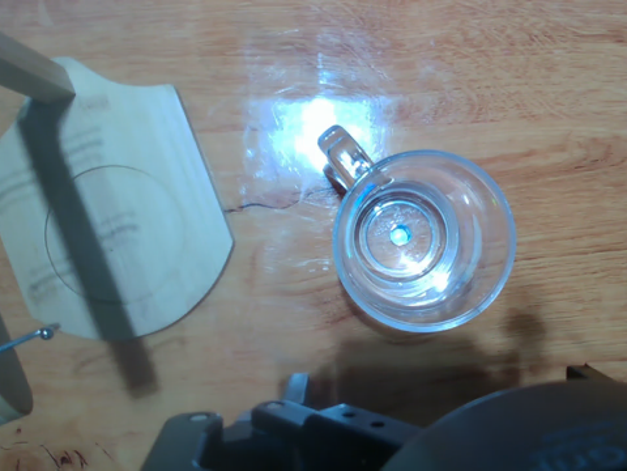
How far is point (310,233) from where the picture was taken, in inches? No need to be exact. Spell it out.

Seventeen inches.

How far is point (150,131) from where the picture was taken, in inches? No need to be exact. Spell it out.

Seventeen inches.

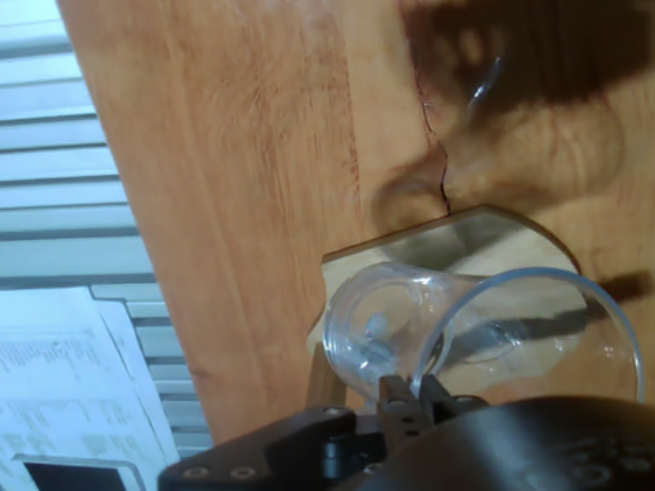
How far is point (407,38) from where the picture was taken, in inches? No need to be exact. Spell it out.

Fourteen inches.

How far is point (265,112) from where the picture was taken, in inches? No need to be exact. Spell it out.

Fifteen inches.

